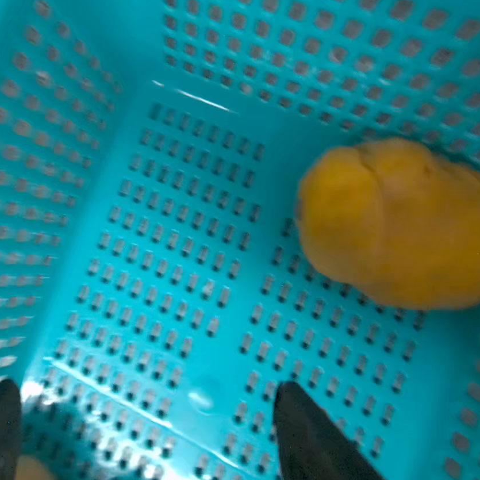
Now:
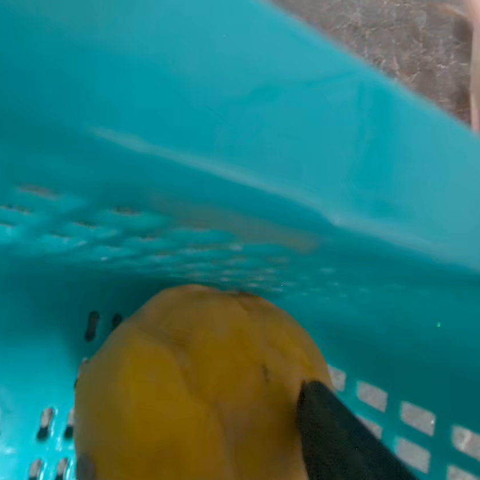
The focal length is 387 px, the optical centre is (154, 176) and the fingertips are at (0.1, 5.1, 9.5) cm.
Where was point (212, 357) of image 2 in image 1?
[383, 156]
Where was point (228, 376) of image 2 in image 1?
[393, 166]
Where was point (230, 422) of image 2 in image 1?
[386, 187]
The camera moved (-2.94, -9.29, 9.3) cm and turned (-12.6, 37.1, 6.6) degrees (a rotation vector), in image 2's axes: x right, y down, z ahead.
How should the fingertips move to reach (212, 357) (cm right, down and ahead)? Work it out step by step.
Match in image 1: (383, 156)
Lens distortion: small
Corrected for the turn = (383, 156) rotated by (12.6, -37.1, -6.6) degrees = (104, 64)
Disparity in y = 64 − 357 = -293 px
Pixels from centre = 64 − 176 = -112 px
Depth = (focal length × move down − pixels from centre × move ahead) ÷ disparity = (387 × (-9.29) − (-112) × 9.3) ÷ (-293) = (-3595.23 − (-1041.6)) ÷ (-293) = -2553.63 ÷ (-293) = 8.7 cm
Right of the camera ≈ 1.3 cm
Down from the camera ≈ 3.8 cm
From the fingertips = (right, down, depth) − fingertips = (1.3, 3.8, 8.7) − (0.1, 5.1, 9.5) = (1.2, -1.3, -0.8) cm
Is that point where the fingertips would close? maybe
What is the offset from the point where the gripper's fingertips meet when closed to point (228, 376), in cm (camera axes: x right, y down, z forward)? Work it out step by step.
Match in image 1: (393, 166)
Lens distortion: small
Corrected for the turn = (393, 166) rotated by (12.6, -37.1, -6.6) degrees = (113, 73)
Disparity in y = 73 − 376 = -303 px
Pixels from centre = 73 − 176 = -103 px
Depth = (focal length × move down − pixels from centre × move ahead) ÷ disparity = (387 × (-9.29) − (-103) × 9.3) ÷ (-303) = (-3595.23 − (-957.9)) ÷ (-303) = -2637.33 ÷ (-303) = 8.7 cm
Right of the camera ≈ 1.7 cm
Down from the camera ≈ 4.2 cm
From the fingertips = (right, down, depth) − fingertips = (1.7, 4.2, 8.7) − (0.1, 5.1, 9.5) = (1.6, -0.9, -0.8) cm
Is that point where the fingertips would close? maybe
